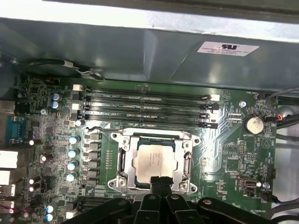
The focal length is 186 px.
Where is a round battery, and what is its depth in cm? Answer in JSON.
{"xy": [254, 124], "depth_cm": 21.2}
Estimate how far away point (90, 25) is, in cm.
6.5
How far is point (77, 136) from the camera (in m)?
0.209
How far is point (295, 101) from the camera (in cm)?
23.6
